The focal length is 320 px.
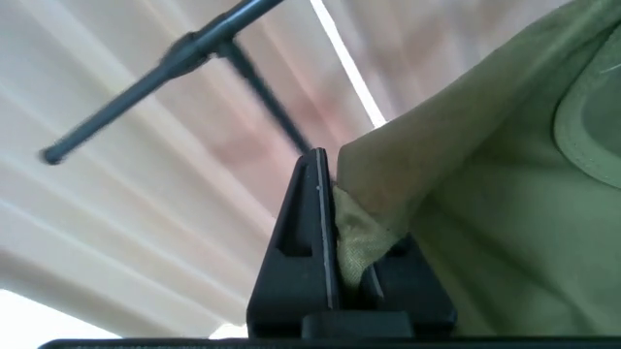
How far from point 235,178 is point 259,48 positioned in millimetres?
297

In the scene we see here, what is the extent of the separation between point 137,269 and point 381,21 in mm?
930

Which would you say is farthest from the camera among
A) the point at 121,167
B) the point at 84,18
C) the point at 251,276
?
the point at 251,276

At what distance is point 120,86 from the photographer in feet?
1.894

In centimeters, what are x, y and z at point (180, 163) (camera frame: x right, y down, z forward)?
(-27.8, -2.3, 68.9)

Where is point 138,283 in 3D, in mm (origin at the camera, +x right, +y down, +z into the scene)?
(-530, 343, 976)

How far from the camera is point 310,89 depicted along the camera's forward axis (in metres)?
0.595

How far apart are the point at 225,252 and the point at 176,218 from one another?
177mm

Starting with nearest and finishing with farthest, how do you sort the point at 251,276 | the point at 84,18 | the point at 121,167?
the point at 84,18, the point at 121,167, the point at 251,276

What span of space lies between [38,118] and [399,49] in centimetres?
71.5

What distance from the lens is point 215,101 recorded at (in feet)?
1.958

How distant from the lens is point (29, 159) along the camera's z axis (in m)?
0.684

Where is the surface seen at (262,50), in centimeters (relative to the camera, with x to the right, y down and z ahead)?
(-8.0, -21.6, 55.3)

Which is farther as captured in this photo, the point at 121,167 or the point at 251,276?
the point at 251,276

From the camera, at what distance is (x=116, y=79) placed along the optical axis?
568 mm

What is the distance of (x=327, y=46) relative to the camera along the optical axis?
54.2 cm

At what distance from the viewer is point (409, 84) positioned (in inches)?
23.95

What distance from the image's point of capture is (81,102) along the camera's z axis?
0.604 metres

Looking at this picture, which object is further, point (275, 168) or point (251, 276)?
point (251, 276)

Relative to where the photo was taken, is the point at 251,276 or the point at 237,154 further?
the point at 251,276

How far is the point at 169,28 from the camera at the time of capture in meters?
0.517

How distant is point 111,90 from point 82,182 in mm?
270

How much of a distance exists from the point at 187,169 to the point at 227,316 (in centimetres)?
69.2
